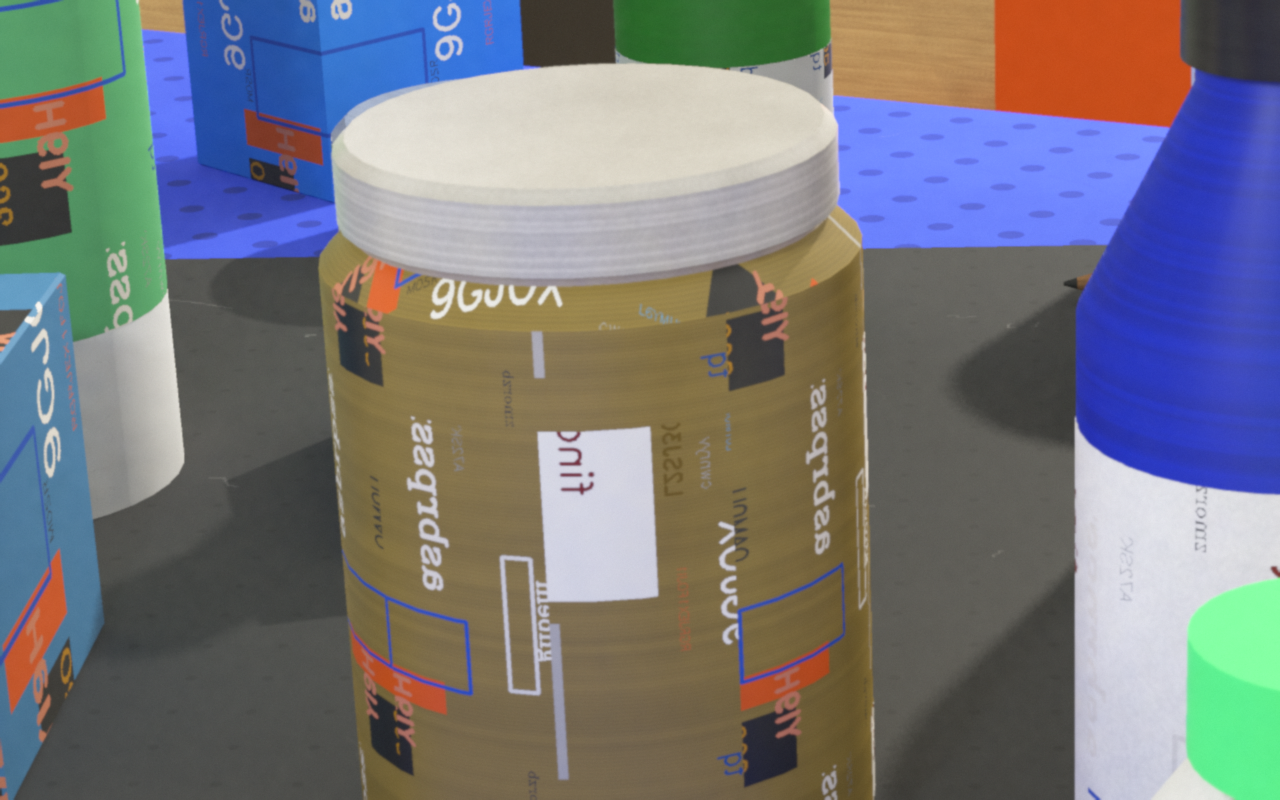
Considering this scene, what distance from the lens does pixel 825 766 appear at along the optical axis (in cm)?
50.3

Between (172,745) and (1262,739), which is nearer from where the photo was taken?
(1262,739)

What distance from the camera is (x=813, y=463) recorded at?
0.48 meters

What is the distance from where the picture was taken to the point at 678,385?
0.47 metres

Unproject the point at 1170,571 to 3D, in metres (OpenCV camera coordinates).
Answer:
(0.070, 0.023, 0.420)

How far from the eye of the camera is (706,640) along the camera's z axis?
481 mm

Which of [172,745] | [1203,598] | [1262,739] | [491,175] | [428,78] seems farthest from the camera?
[428,78]

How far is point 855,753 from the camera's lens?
0.51m

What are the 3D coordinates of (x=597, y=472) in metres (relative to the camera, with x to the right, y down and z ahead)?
(-0.006, 0.011, 0.469)

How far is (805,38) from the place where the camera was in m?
0.73

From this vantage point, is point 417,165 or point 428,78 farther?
point 428,78

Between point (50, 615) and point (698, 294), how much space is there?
6.85 inches

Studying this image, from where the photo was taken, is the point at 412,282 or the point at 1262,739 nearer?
the point at 1262,739

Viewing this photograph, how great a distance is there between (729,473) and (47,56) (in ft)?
0.76

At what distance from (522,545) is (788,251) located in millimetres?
59

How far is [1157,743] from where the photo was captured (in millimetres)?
430

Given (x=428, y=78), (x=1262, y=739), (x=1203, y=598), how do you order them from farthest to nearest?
(x=428, y=78)
(x=1203, y=598)
(x=1262, y=739)

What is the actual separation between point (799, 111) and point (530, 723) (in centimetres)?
10.3

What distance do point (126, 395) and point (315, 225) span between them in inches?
8.36

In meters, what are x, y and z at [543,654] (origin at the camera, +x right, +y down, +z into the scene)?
(-0.015, 0.038, 0.479)

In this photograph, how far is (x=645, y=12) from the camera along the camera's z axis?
0.73m

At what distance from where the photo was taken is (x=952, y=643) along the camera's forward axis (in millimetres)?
599
